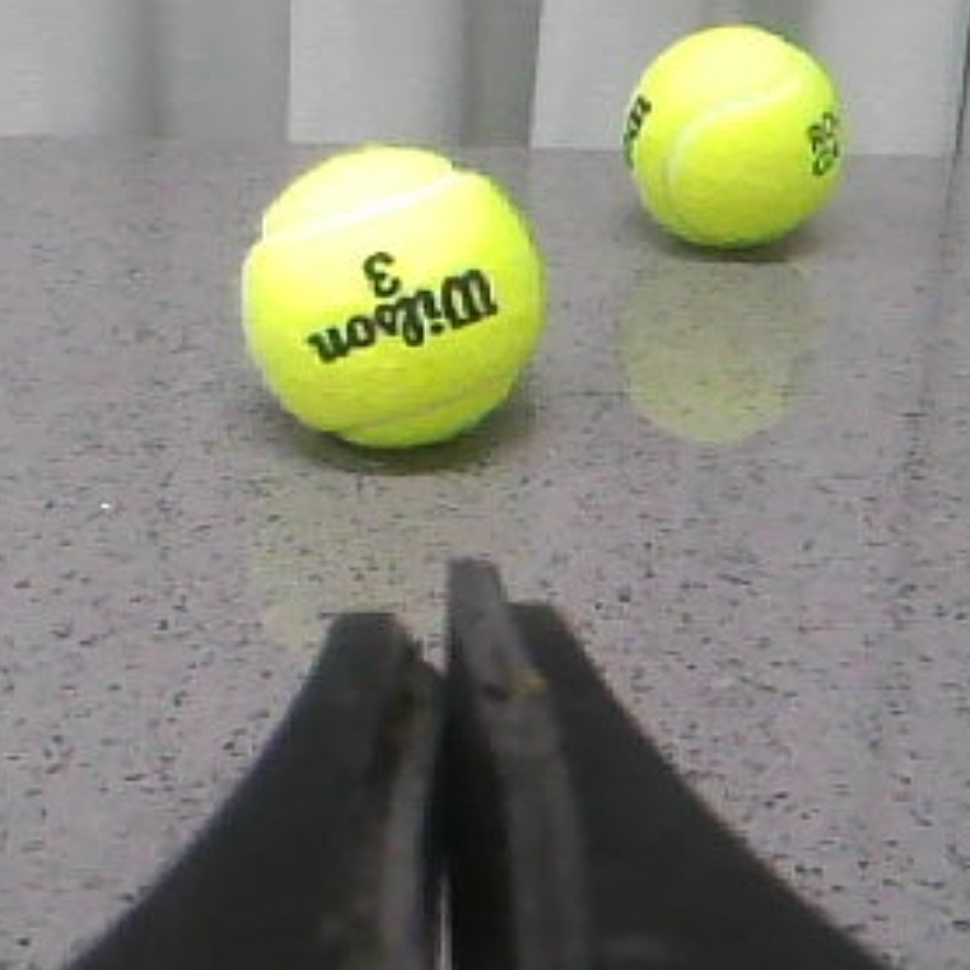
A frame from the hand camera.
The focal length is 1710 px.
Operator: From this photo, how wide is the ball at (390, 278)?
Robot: About 6.6 cm
